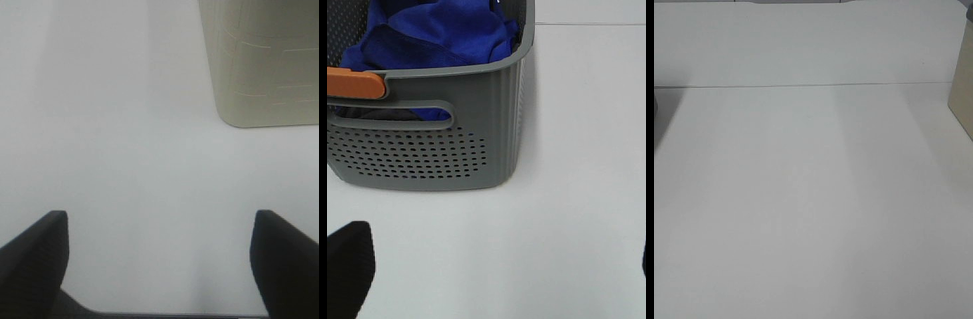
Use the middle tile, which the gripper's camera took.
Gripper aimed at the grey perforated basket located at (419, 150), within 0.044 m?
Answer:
no
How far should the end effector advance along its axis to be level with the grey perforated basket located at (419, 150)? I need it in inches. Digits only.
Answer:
9.3
